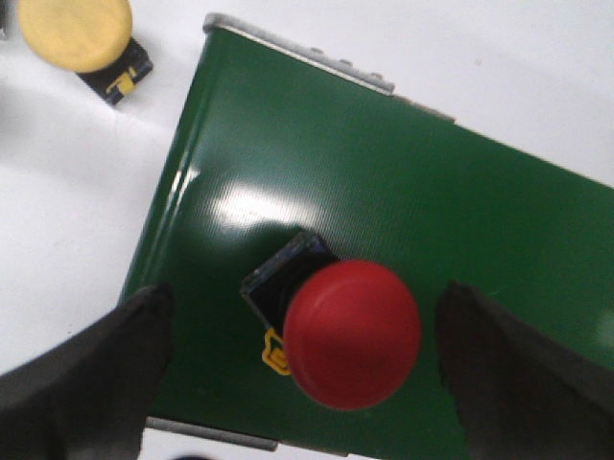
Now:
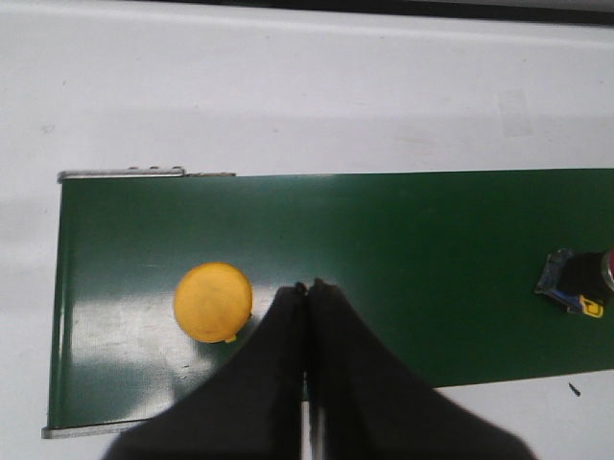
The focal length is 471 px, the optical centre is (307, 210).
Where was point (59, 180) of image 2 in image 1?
[209, 27]
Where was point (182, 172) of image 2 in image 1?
[390, 90]
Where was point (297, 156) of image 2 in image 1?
[492, 110]
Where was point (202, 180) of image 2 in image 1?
[411, 112]
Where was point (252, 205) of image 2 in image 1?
[464, 178]
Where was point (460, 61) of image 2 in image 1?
out of view
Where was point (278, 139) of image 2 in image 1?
[477, 76]
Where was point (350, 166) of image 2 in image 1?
[549, 150]
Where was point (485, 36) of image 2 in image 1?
out of view
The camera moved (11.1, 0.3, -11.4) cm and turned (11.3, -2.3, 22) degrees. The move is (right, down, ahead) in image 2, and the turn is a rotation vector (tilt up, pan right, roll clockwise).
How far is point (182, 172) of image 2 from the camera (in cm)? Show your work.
Match in image 1: (390, 90)
Lens distortion: small
Without the rotation = (390, 90) rotated by (-11.3, 2.3, -22) degrees = (374, 158)
Parallax in x = 374 − 182 = 192 px
Pixels from centre = 374 − 307 = 67 px
Depth = (focal length × move right − pixels from centre × move ahead) ÷ parallax = (471 × 11.1 − 67 × (-11.4)) ÷ 192 = (5228.1 − (-763.8)) ÷ 192 = 5991.9 ÷ 192 = 31.2 cm
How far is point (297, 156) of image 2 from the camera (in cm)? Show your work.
Match in image 1: (492, 110)
Lens distortion: small
Without the rotation = (492, 110) rotated by (-11.3, 2.3, -22) degrees = (474, 138)
Parallax in x = 474 − 297 = 177 px
Pixels from centre = 474 − 307 = 167 px
Depth = (focal length × move right − pixels from centre × move ahead) ÷ parallax = (471 × 11.1 − 167 × (-11.4)) ÷ 177 = (5228.1 − (-1903.8)) ÷ 177 = 7131.9 ÷ 177 = 40.3 cm
